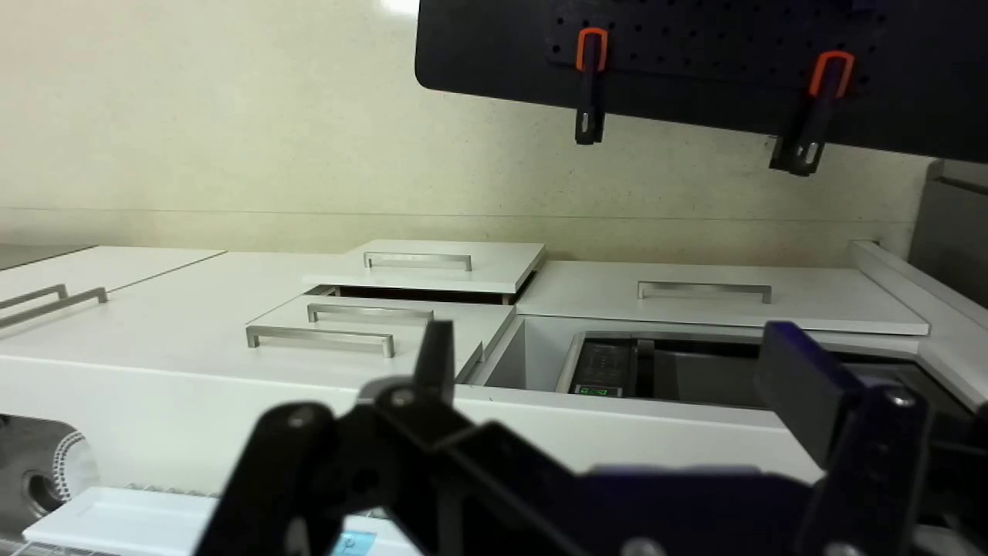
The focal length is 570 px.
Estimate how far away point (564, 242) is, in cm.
155.6
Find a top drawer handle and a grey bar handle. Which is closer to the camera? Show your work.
Top drawer handle: at (375, 259), depth ~ 122.2 cm
Grey bar handle: at (348, 340), depth ~ 84.2 cm
Comparison: 84.2 < 122.2
Closer to the camera: grey bar handle
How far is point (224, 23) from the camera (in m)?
1.556
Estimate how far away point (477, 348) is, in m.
0.859
